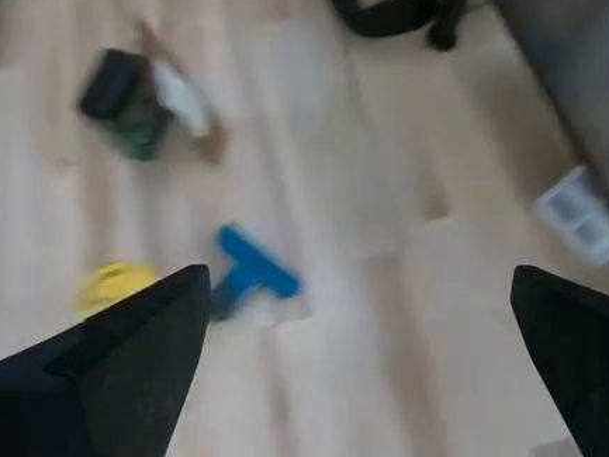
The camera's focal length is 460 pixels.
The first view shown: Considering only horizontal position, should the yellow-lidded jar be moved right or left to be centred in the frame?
right
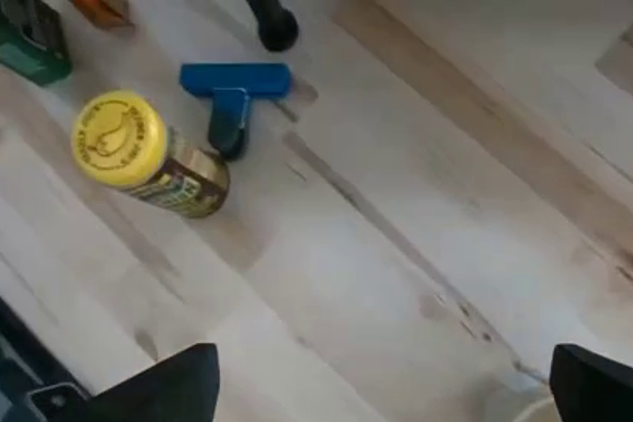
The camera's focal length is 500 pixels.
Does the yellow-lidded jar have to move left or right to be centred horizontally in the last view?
right
